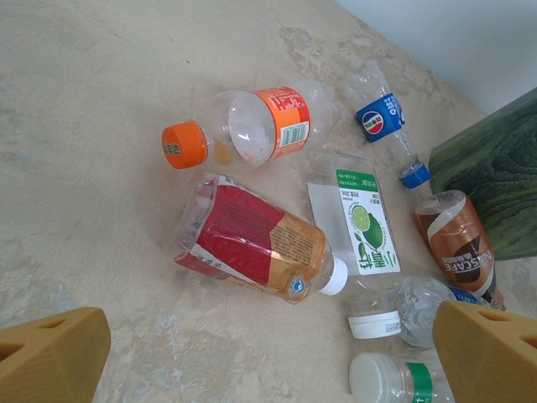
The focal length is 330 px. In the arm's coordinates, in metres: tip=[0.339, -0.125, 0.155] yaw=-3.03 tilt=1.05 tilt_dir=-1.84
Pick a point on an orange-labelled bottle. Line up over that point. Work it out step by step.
Orange-labelled bottle: pixel (252, 126)
Going straight down, the gripper lands at: (143, 343)
Error right in the image ~ 0.037 m
Error up in the image ~ 0.143 m
Image right, in the arm's axes = (cos(yaw), sin(yaw)) = (cos(-3.03), sin(-3.03)) = (-0.994, -0.111)
Image up, in the arm's axes = (-sin(yaw), cos(yaw)) = (0.111, -0.994)
Move = error right * image right + error up * image up = 0.037 * (-0.994, -0.111) + 0.143 * (0.111, -0.994) = (-0.021, -0.146) m
Target = tip + move = (0.339, -0.125) + (-0.021, -0.146) = (0.318, -0.271) m
Length of the move = sqrt((-0.021)**2 + (-0.146)**2) = 0.148 m
Already lined up (within 0.02 m)? 0.148 >= 0.02, so no
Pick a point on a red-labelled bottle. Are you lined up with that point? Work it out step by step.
Red-labelled bottle: pixel (252, 239)
Going straight down, the gripper lands at: (143, 343)
Error right in the image ~ 0.038 m
Error up in the image ~ 0.056 m
Image right, in the arm's axes = (cos(yaw), sin(yaw)) = (cos(-3.03), sin(-3.03)) = (-0.994, -0.111)
Image up, in the arm's axes = (-sin(yaw), cos(yaw)) = (0.111, -0.994)
Move = error right * image right + error up * image up = 0.038 * (-0.994, -0.111) + 0.056 * (0.111, -0.994) = (-0.032, -0.060) m
Target = tip + move = (0.339, -0.125) + (-0.032, -0.060) = (0.307, -0.185) m
Length of the move = sqrt((-0.032)**2 + (-0.060)**2) = 0.068 m
Lined up (within 0.02 m)? 0.068 >= 0.02, so no
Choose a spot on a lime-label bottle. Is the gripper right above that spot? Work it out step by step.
Lime-label bottle: pixel (357, 214)
Going straight down, the gripper lands at: (143, 343)
Error right in the image ~ 0.150 m
Error up in the image ~ 0.106 m
Image right, in the arm's axes = (cos(yaw), sin(yaw)) = (cos(-3.03), sin(-3.03)) = (-0.994, -0.111)
Image up, in the arm's axes = (-sin(yaw), cos(yaw)) = (0.111, -0.994)
Move = error right * image right + error up * image up = 0.150 * (-0.994, -0.111) + 0.106 * (0.111, -0.994) = (-0.137, -0.122) m
Target = tip + move = (0.339, -0.125) + (-0.137, -0.122) = (0.202, -0.247) m
Length of the move = sqrt((-0.137)**2 + (-0.122)**2) = 0.183 m
Lined up (within 0.02 m)? 0.183 >= 0.02, so no
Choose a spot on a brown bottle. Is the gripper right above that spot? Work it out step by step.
Brown bottle: pixel (457, 248)
Going straight down, the gripper lands at: (143, 343)
Error right in the image ~ 0.299 m
Error up in the image ~ 0.103 m
Image right, in the arm's axes = (cos(yaw), sin(yaw)) = (cos(-3.03), sin(-3.03)) = (-0.994, -0.111)
Image up, in the arm's axes = (-sin(yaw), cos(yaw)) = (0.111, -0.994)
Move = error right * image right + error up * image up = 0.299 * (-0.994, -0.111) + 0.103 * (0.111, -0.994) = (-0.286, -0.136) m
Target = tip + move = (0.339, -0.125) + (-0.286, -0.136) = (0.053, -0.261) m
Length of the move = sqrt((-0.286)**2 + (-0.136)**2) = 0.317 m
Lined up (within 0.02 m)? 0.317 >= 0.02, so no
